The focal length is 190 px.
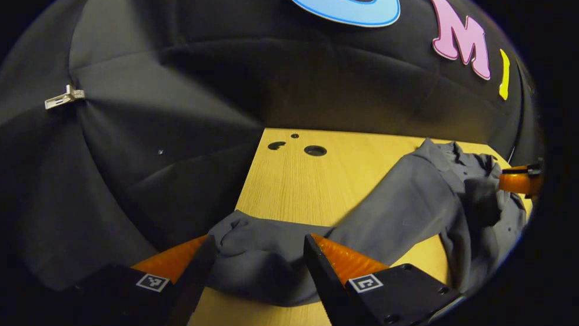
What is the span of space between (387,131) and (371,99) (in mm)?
142

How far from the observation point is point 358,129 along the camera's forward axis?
1.746ft

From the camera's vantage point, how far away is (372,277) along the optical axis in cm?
7.1

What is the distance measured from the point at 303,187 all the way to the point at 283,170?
2.59 inches

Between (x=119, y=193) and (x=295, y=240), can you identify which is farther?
(x=119, y=193)

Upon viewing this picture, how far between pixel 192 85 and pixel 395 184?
20.72 inches

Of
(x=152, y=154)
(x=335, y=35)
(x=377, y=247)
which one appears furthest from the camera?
(x=152, y=154)

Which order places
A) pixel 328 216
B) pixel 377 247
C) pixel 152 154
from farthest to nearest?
pixel 152 154
pixel 328 216
pixel 377 247

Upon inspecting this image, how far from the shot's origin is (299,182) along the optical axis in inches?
13.29

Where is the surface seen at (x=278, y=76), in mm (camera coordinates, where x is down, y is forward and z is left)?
(-233, 408, 20)

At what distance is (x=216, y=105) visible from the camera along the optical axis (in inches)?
17.76

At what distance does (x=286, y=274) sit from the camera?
16.4cm

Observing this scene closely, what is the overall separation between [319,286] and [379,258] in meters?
0.136

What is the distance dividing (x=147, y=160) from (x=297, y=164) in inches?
14.50

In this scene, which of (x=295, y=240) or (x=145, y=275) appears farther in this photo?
(x=295, y=240)

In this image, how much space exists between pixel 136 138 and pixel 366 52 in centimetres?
60.2

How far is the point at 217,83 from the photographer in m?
0.410

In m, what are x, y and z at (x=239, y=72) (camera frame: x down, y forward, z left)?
(-0.247, 0.391, 0.113)

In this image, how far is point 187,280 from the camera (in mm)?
71

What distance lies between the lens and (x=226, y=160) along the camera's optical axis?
1.718 ft

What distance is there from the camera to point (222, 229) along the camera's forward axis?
0.712 feet

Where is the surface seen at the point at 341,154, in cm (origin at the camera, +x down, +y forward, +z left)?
(-2.2, 42.5, -12.1)

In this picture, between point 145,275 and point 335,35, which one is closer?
point 145,275
